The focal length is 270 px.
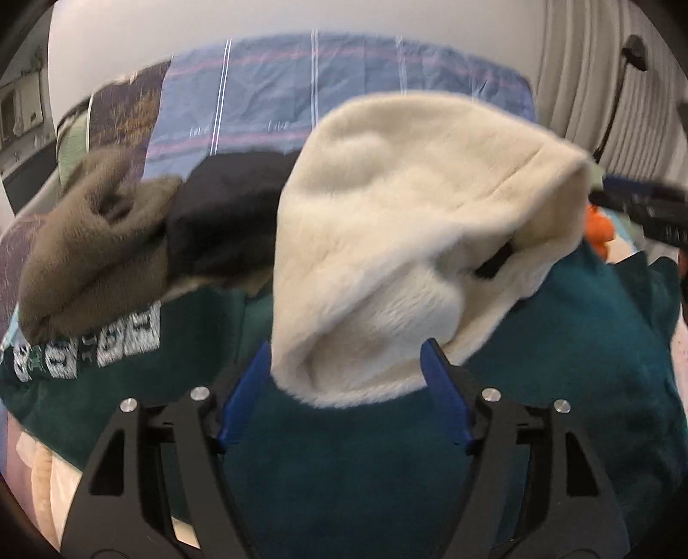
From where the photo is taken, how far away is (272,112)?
676 millimetres

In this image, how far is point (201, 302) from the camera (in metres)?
0.20

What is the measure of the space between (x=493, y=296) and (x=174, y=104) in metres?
0.97

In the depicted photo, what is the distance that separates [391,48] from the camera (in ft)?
2.21

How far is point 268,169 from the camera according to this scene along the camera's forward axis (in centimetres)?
25.2

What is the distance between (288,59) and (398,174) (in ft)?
2.62

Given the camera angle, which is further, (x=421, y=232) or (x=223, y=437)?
(x=421, y=232)

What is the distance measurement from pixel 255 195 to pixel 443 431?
22.9 centimetres

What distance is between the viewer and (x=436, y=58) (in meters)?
0.70

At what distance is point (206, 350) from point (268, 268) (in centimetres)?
9.1

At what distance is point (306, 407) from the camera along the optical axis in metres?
0.15

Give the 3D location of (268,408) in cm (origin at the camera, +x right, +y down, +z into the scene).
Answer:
(-4.7, 8.3, 14.3)

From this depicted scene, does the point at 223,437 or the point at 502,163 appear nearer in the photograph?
the point at 223,437

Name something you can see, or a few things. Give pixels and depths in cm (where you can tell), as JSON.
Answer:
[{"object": "black floor lamp", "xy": [634, 47]}, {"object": "fluffy cream coat", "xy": [413, 231], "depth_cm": 13.7}]

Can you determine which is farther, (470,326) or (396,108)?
(396,108)

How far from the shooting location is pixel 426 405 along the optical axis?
151 mm

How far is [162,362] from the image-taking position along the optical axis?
0.533 ft

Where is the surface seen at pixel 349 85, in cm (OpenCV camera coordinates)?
(1.6, -60.5, 69.4)
